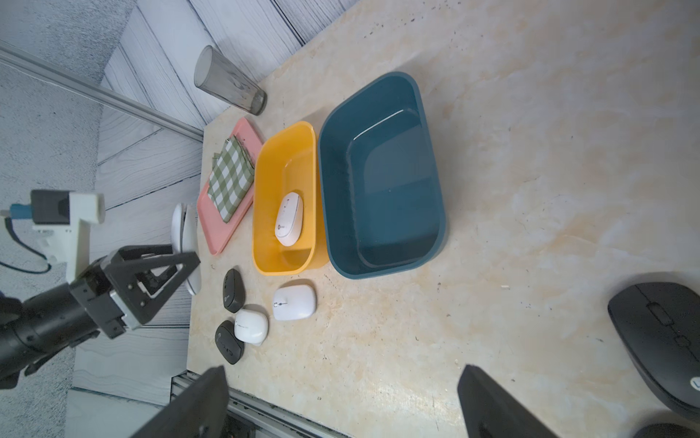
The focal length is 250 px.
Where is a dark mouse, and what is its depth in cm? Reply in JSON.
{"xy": [229, 345], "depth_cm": 52.8}
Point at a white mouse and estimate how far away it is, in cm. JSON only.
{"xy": [295, 298], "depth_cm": 43.6}
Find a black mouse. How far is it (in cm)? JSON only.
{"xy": [234, 291], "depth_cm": 53.8}
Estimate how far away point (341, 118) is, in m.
0.371
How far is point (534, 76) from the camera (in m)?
0.277
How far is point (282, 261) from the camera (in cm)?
45.7
